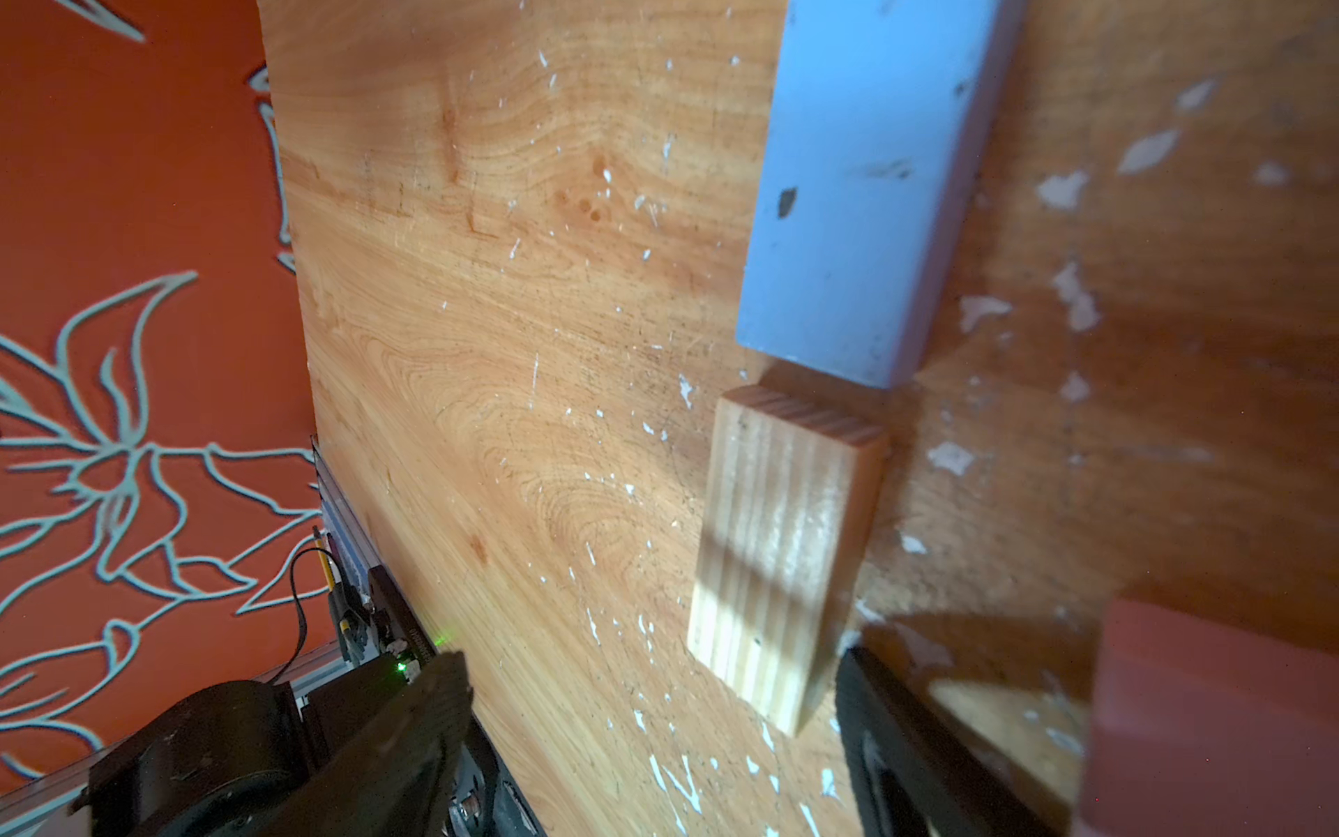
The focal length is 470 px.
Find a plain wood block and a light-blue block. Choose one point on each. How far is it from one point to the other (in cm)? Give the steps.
Plain wood block: pixel (797, 457), depth: about 8.3 cm
Light-blue block: pixel (890, 71), depth: about 6.3 cm
Offset across the image: about 5.1 cm
Depth offset = 8.3 - 6.3 = 2.0 cm
Distance = sqrt(offset across the image^2 + depth offset^2) = sqrt(5.1^2 + 2.0^2) = 5.5 cm
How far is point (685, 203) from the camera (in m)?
0.109
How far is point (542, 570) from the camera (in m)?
0.188
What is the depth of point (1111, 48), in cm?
6.0
